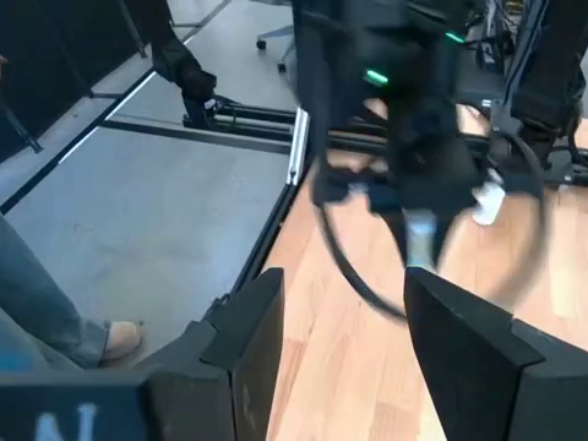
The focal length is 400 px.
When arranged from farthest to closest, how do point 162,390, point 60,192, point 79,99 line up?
point 79,99 > point 60,192 > point 162,390

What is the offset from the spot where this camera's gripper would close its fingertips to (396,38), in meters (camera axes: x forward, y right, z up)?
(0.149, 0.054, 0.138)

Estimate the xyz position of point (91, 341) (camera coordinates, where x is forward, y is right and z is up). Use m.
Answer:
(1.278, -0.646, -0.385)

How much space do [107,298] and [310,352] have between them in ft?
4.484

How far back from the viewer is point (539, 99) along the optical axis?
54.2cm

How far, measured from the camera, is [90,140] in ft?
7.855

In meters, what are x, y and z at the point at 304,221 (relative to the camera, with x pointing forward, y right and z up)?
(0.626, 0.017, -0.001)

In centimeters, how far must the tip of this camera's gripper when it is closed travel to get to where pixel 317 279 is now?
44.6

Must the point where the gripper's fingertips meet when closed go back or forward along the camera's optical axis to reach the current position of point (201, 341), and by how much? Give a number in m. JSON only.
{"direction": "back", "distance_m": 0.043}

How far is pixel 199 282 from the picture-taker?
1607mm

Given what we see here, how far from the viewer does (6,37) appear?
214.9 centimetres

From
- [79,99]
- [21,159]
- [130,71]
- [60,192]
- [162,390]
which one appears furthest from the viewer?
[130,71]

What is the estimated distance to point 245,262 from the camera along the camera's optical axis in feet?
2.017

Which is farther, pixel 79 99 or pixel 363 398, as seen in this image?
pixel 79 99

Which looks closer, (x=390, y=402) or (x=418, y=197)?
(x=418, y=197)

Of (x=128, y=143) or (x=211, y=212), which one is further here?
(x=128, y=143)

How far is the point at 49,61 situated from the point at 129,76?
56.3 centimetres

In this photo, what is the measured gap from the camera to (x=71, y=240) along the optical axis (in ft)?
6.045

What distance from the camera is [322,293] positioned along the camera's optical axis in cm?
53.6

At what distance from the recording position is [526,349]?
0.204 ft

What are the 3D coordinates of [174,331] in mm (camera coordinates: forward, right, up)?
(1471, -439, -408)

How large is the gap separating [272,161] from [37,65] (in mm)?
1547

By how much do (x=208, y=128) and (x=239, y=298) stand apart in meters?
0.771

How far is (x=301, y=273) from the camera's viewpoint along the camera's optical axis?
1.834 feet

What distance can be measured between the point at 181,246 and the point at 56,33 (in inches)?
67.71

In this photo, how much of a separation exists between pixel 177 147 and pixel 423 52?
83.84 inches

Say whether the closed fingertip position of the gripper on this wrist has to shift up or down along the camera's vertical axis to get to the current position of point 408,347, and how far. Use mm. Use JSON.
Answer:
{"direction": "down", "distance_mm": 135}
